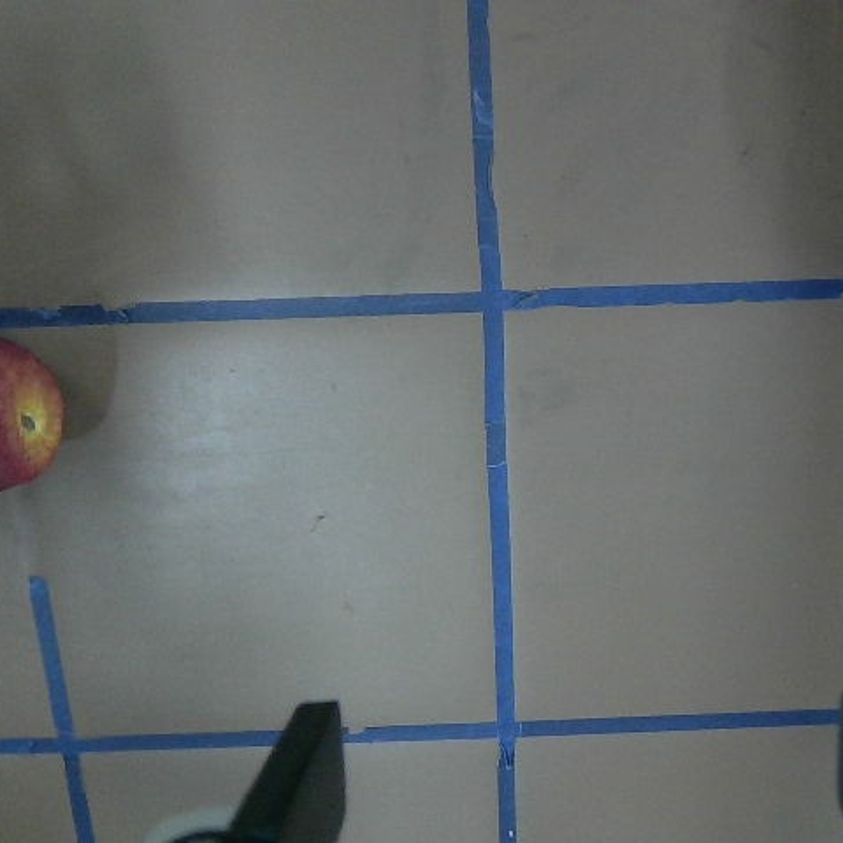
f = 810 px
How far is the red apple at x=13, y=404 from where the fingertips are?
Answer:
~31.8 centimeters
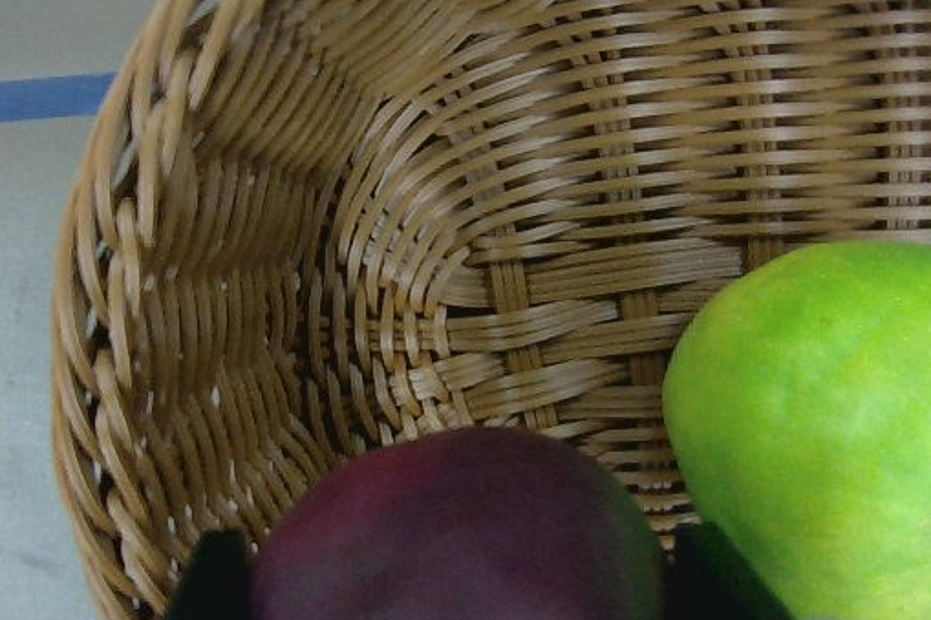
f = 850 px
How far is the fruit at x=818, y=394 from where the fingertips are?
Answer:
~7.2 centimeters
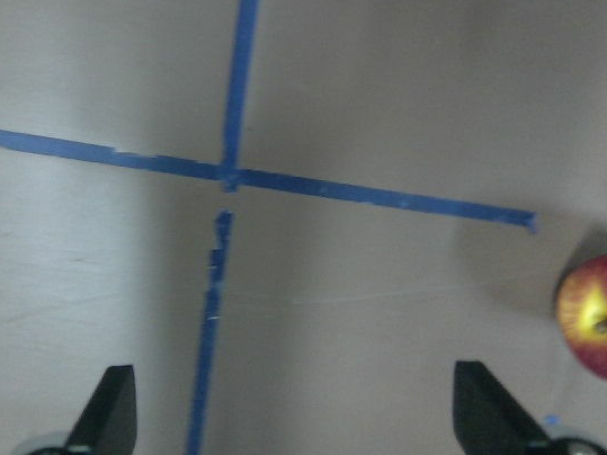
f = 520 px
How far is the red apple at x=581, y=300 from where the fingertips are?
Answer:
~24.5 centimeters
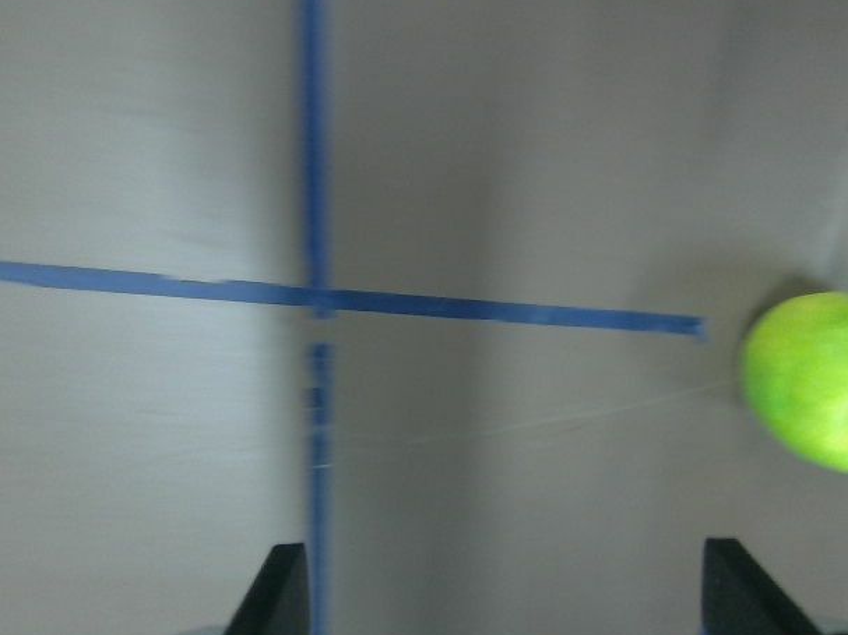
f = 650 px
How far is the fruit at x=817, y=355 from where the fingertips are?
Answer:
~21.0 centimeters
